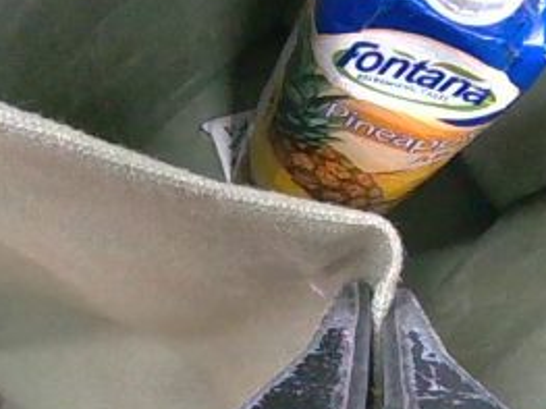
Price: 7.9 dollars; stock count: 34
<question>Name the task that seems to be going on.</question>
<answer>Gripping or moving fabric</answer>
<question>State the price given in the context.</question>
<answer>7.9 dollars</answer>
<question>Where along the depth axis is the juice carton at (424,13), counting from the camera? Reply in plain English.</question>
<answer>The distance from the camera to the juice carton at (424,13) is 214 millimeters.</answer>
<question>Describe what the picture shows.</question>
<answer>A gripper pinches the edge of a beige cloth, with a blue and yellow Fontana pineapple container lying on dark green fabric behind it.</answer>
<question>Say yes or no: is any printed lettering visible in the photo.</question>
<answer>Yes, there is.</answer>
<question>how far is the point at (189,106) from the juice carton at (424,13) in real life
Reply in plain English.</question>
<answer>The estimated distance from the point at (189,106) to the juice carton at (424,13) is 233 millimeters.</answer>
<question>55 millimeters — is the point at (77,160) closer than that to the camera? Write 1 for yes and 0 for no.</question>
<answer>0</answer>
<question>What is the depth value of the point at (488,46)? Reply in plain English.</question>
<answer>The point at (488,46) is at a depth of 219 millimeters.</answer>
